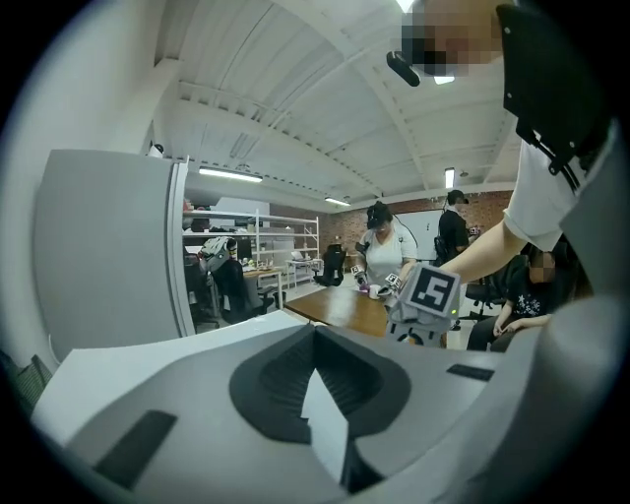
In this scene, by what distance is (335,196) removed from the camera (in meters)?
5.139

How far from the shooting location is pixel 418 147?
90.12 inches

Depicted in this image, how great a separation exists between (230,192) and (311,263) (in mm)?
3002

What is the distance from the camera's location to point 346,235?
17.466 ft

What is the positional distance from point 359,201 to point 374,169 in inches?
67.39

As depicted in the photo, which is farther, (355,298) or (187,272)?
(187,272)

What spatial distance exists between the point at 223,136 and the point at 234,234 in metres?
2.043

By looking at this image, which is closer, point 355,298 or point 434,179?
point 355,298

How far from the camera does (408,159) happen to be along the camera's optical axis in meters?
2.811

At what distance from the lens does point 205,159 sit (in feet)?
8.453

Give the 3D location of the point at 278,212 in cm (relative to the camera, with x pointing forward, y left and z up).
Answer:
(519.2, 127.8, 136.4)

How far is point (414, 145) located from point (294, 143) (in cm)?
232.1

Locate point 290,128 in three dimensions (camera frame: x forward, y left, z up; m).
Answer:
(2.057, 0.376, 2.032)

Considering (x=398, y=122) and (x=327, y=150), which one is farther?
(x=327, y=150)

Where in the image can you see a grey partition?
[109, 247]

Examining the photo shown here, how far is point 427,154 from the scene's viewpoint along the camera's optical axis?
243.8cm

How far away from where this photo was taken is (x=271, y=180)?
399.5 cm

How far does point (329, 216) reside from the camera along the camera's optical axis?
5630 millimetres
